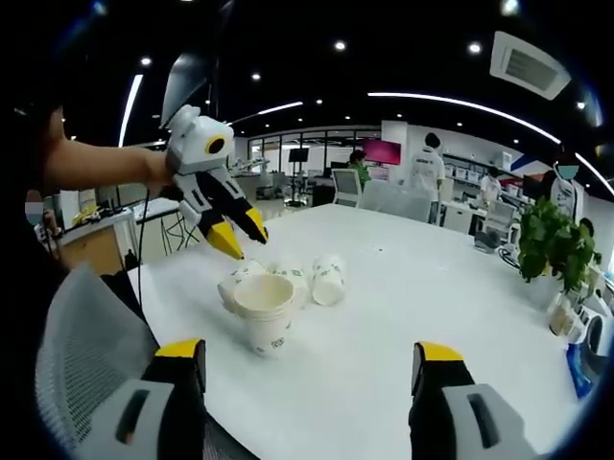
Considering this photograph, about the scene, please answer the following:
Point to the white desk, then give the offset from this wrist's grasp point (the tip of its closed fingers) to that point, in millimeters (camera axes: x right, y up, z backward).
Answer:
(402, 316), offset (164, -75, -200)

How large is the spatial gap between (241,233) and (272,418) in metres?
0.66

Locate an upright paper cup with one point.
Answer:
(265, 310)

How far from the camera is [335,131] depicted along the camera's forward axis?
194.46 inches

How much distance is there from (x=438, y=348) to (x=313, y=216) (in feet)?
3.11

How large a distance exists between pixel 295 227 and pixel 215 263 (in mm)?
388

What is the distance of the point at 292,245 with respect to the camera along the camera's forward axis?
632mm

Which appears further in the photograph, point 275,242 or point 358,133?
point 358,133

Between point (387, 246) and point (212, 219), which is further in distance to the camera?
point (387, 246)

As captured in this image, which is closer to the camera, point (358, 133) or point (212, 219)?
point (212, 219)

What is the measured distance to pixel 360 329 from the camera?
0.998ft

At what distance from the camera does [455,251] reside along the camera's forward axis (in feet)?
2.10

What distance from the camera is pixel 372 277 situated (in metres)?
0.46

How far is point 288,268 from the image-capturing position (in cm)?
35.9

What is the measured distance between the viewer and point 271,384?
0.21 meters

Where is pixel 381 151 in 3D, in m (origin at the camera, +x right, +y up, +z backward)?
(1.125, 1.437, -2.694)

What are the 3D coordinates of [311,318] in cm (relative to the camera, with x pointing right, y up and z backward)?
(0.7, -12.3, -32.8)

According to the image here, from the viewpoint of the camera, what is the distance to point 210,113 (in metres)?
0.57

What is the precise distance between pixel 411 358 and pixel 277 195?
532.1 centimetres
